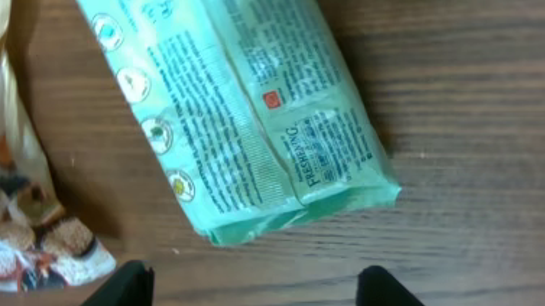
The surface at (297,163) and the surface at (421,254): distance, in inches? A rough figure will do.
Estimated: 3 inches.

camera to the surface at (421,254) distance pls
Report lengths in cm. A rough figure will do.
It's 18 centimetres away.

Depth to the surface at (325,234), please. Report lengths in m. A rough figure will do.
I'd estimate 0.19 metres.

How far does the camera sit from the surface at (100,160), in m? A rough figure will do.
The depth is 0.20 metres.

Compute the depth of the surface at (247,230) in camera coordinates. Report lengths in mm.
Roughly 164 millimetres from the viewpoint.

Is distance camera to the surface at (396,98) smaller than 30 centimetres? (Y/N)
Y.

